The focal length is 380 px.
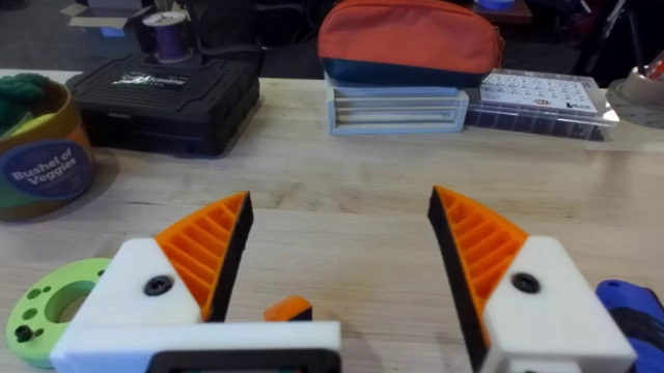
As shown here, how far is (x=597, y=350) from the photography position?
0.096m

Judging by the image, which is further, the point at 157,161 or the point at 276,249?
the point at 157,161

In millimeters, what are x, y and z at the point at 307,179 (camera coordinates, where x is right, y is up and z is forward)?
(-34, 1, 442)

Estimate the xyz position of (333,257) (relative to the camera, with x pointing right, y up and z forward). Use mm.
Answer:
(-3, -72, 358)

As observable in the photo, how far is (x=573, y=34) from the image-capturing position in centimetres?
284.0

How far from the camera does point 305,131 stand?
52.2cm

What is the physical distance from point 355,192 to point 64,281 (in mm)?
280

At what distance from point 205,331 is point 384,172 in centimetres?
37.0

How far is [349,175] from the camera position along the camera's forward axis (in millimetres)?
450

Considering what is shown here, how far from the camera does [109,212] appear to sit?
0.400 meters

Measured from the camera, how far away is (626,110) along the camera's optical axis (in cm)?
53.9

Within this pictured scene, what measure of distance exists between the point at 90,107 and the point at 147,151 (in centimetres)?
8.1

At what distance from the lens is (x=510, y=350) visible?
9.7 cm

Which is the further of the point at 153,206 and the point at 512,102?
the point at 512,102

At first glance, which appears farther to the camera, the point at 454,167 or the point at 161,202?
the point at 454,167

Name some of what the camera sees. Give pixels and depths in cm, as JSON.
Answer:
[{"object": "bucket", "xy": [35, 166], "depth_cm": 36.0}]

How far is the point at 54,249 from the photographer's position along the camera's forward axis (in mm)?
361

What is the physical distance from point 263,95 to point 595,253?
47.9cm
